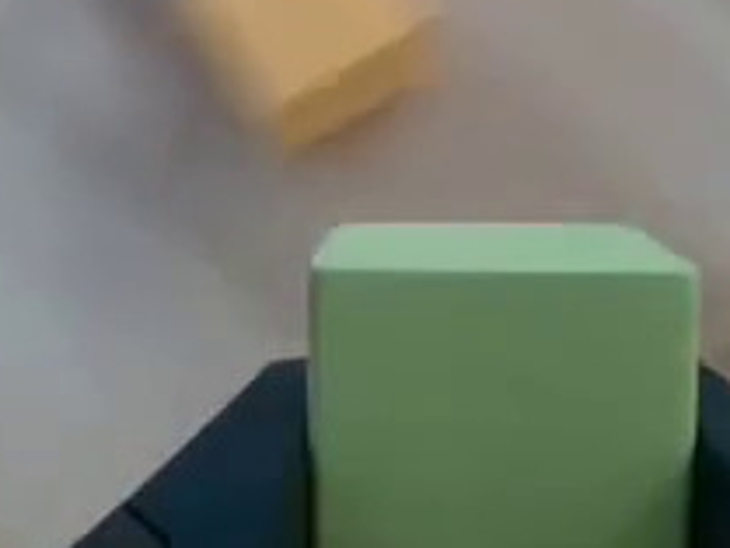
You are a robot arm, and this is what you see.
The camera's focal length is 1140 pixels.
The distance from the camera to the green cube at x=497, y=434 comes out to 3.4 in.
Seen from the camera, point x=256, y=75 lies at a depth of 7.0 in.
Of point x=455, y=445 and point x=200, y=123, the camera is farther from point x=200, y=123.
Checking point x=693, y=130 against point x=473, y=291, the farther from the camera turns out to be point x=693, y=130.
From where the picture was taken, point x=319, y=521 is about 3.5 in away.
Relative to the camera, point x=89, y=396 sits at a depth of 8.1 in.
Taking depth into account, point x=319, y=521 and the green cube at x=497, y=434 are 0.6 in apart.
